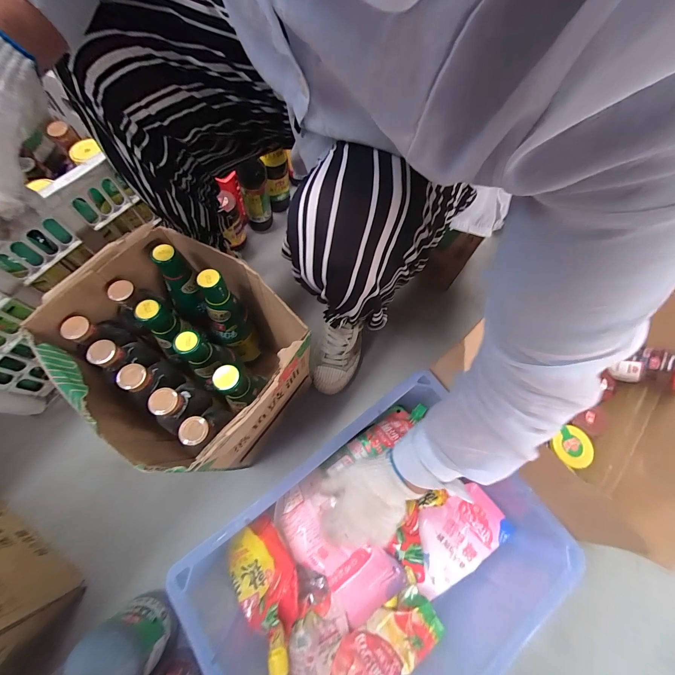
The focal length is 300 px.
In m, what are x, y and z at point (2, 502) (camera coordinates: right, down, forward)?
(-0.547, 0.270, 0.484)

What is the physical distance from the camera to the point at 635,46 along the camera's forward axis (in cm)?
8.6

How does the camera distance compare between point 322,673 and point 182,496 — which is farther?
point 182,496

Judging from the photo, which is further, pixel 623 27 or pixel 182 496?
pixel 182 496

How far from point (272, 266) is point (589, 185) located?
636mm

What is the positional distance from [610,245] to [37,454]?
0.83 m

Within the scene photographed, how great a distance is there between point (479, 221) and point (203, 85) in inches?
13.42

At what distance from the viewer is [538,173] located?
0.433ft

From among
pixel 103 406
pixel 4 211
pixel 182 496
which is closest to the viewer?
pixel 4 211

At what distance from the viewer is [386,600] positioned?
1.359 feet

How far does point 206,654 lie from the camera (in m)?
0.32

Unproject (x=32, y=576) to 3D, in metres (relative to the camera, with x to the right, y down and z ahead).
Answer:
(-0.429, 0.335, 0.416)

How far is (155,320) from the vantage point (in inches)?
14.38

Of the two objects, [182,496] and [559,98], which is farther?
[182,496]

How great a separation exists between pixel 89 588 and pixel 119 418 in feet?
1.10

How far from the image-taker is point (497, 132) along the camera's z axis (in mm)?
137

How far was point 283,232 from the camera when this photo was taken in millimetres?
768

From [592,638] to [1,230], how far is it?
3.017 ft

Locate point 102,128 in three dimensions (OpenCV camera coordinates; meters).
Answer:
(-0.266, -0.236, 0.335)

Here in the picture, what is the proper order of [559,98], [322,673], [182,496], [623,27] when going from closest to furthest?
[623,27] < [559,98] < [322,673] < [182,496]

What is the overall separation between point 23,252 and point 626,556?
110.7 cm

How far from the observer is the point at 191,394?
0.39m

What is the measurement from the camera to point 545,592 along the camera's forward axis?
370mm
